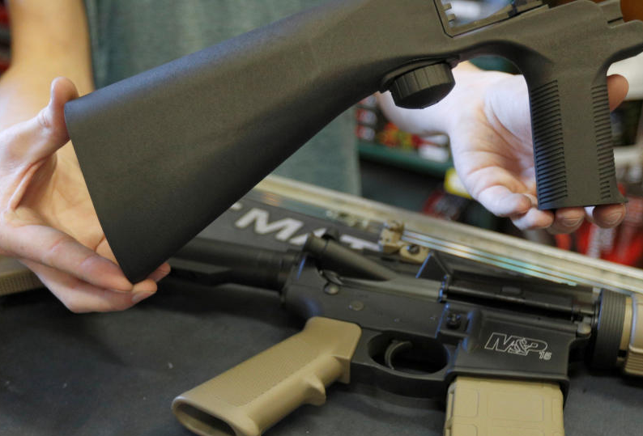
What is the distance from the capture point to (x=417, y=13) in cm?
47

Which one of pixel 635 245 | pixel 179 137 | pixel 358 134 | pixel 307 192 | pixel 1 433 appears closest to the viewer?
pixel 179 137

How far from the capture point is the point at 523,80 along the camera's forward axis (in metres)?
0.60

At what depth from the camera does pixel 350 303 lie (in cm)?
64

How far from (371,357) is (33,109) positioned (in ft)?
1.37

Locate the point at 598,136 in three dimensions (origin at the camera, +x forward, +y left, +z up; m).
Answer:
(0.51, -0.21, 0.06)

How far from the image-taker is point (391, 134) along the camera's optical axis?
166 cm

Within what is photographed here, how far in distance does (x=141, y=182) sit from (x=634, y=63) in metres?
1.15

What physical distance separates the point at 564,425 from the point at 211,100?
400 mm

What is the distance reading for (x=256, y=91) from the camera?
0.46 meters

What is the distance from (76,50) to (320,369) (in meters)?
0.50

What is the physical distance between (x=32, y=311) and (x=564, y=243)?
1065 millimetres

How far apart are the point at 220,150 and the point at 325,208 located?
1.34 ft

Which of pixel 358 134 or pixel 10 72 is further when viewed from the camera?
pixel 358 134

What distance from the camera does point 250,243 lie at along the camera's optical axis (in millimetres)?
778

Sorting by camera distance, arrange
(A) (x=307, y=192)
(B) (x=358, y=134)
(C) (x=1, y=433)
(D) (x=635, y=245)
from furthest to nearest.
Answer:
1. (B) (x=358, y=134)
2. (D) (x=635, y=245)
3. (A) (x=307, y=192)
4. (C) (x=1, y=433)

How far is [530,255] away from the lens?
778 millimetres

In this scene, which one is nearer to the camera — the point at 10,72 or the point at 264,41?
the point at 264,41

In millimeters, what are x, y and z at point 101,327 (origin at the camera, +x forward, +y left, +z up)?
(668, 223, -111)

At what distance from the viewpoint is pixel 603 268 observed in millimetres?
755

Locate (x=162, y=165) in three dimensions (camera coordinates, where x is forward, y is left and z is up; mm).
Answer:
(458, 111, 37)

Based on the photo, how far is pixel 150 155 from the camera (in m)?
0.46
